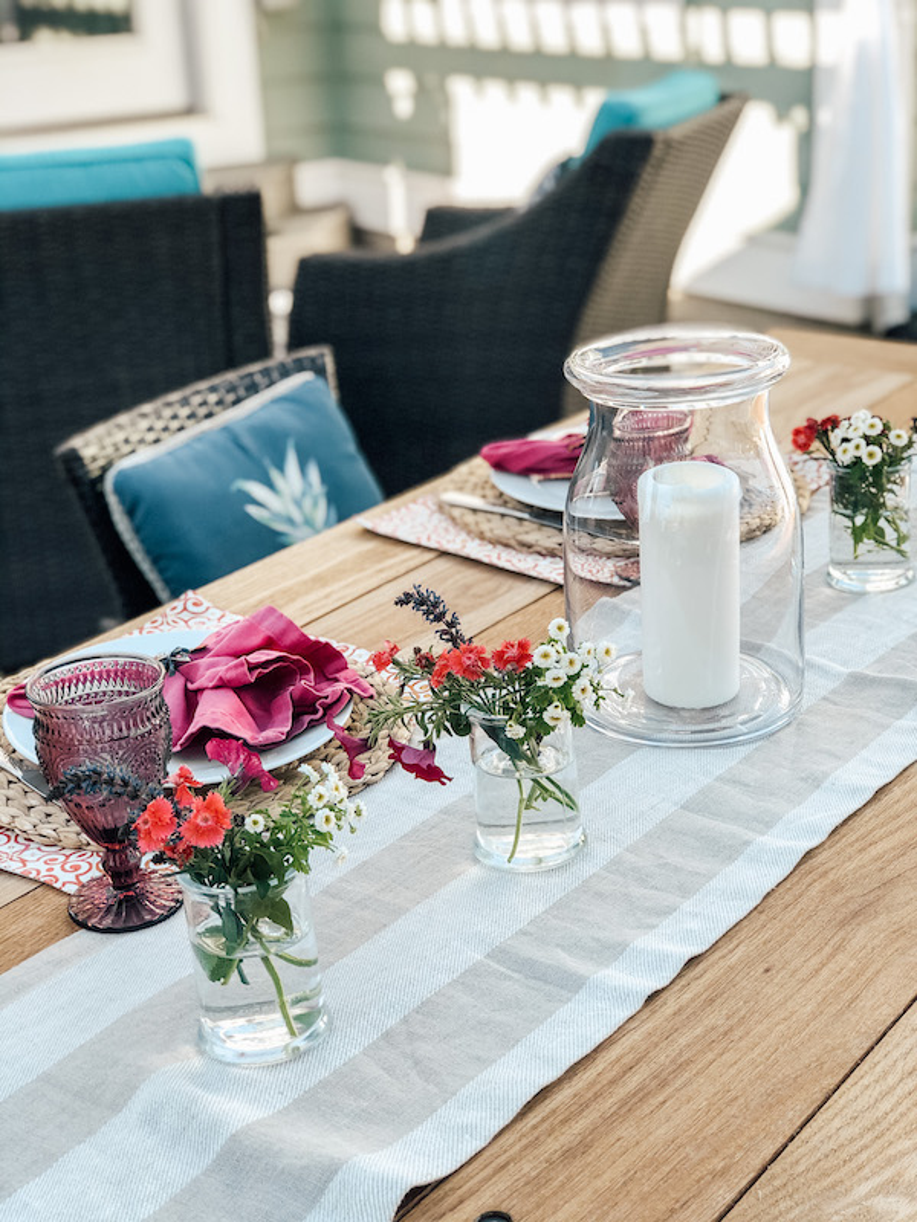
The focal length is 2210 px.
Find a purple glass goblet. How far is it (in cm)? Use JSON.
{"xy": [121, 767], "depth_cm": 139.4}
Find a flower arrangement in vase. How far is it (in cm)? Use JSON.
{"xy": [251, 906], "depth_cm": 125.1}
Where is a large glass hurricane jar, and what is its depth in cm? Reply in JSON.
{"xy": [686, 538], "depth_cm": 152.1}
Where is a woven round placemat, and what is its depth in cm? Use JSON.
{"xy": [552, 538], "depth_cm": 191.2}
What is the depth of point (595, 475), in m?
1.596
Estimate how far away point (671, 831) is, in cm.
144.5
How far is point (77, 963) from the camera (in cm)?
136.3
